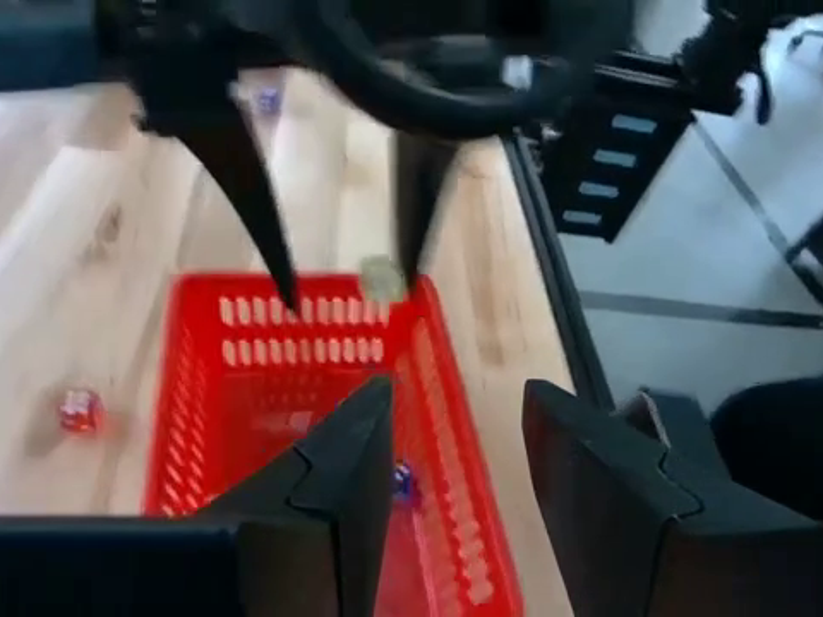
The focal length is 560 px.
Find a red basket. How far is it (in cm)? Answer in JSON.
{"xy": [263, 365], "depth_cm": 26.9}
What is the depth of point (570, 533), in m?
0.08
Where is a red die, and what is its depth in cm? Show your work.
Pixel: (81, 408)
Edge pixels: (81, 389), (81, 432)
Apparent size = 432 − 389 = 43 px
Physical size ≈ 1.8 cm
Depth = focal length × physical size / apparent size = 560 × 1.8 / 43 = 23.4 cm
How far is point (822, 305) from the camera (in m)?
1.87
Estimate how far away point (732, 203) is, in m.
2.22
